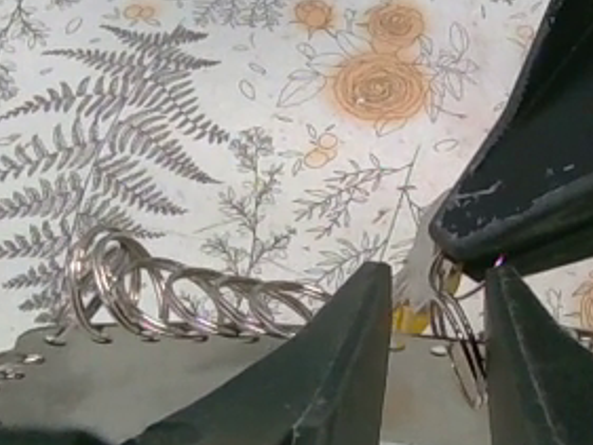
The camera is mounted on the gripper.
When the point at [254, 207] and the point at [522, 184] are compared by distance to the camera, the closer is the point at [522, 184].
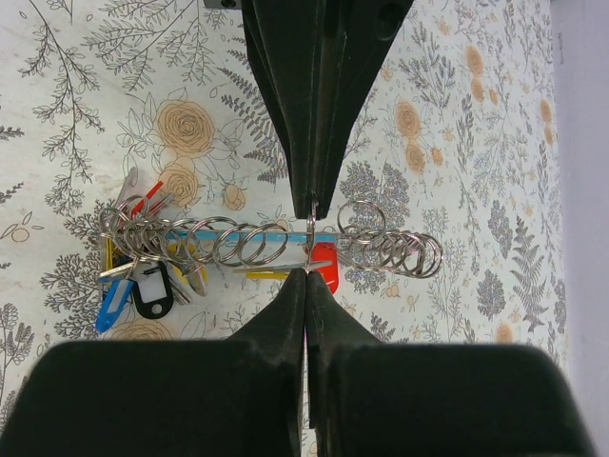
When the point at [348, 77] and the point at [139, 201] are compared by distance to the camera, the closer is the point at [348, 77].
